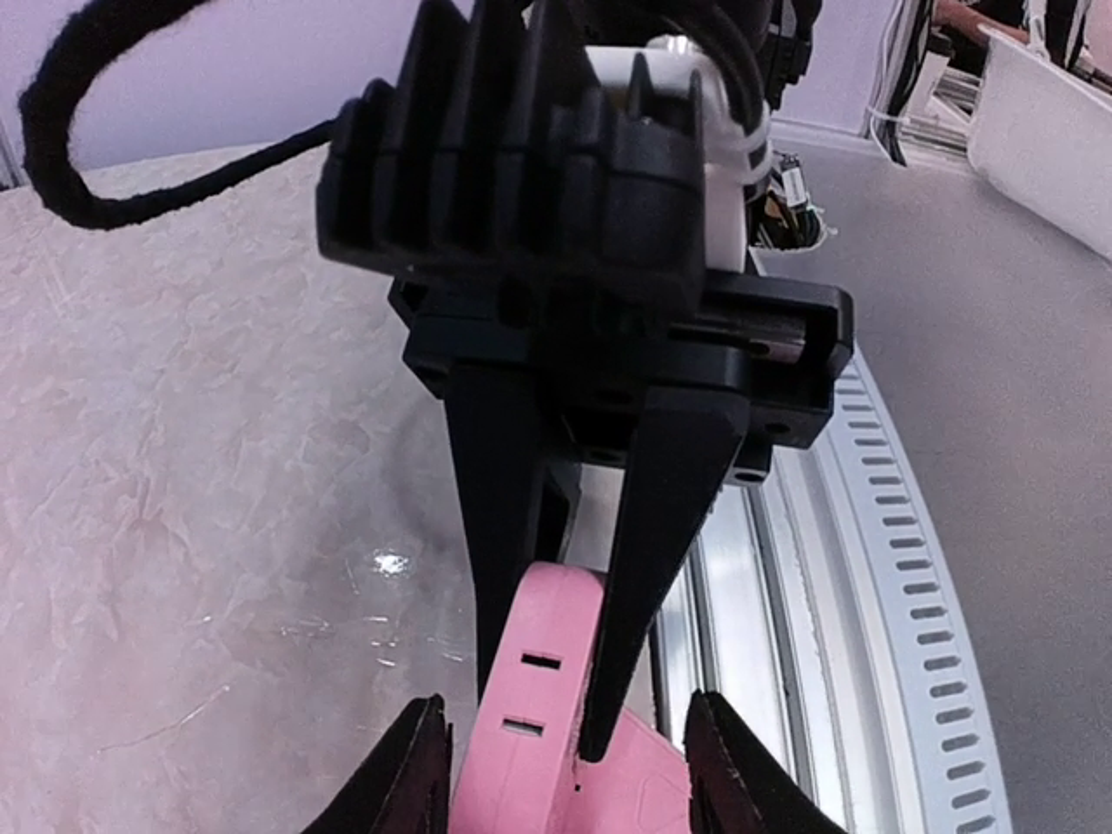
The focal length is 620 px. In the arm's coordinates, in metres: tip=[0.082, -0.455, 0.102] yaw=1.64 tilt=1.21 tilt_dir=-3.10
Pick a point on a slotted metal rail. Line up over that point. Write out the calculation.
Slotted metal rail: at (834, 574)
Going straight down, the gripper lands at: (565, 723)
Offset right in the image ~ 0.109 m
Offset up in the image ~ 0.075 m
Image right, in the arm's axes = (cos(yaw), sin(yaw)) = (cos(1.64), sin(1.64)) = (-0.069, 0.998)
Image up, in the arm's axes = (-sin(yaw), cos(yaw)) = (-0.998, -0.069)
Move = offset right * image right + offset up * image up = 0.109 * (-0.069, 0.998) + 0.075 * (-0.998, -0.069) = (-0.082, 0.104) m
Goal = tip + move = (0.082, -0.455) + (-0.082, 0.104) = (0.000, -0.351) m
Length of the move = sqrt((-0.082)**2 + 0.104**2) = 0.132 m
Lined up before moving (within 0.02 m)? 0.132 >= 0.02, so no
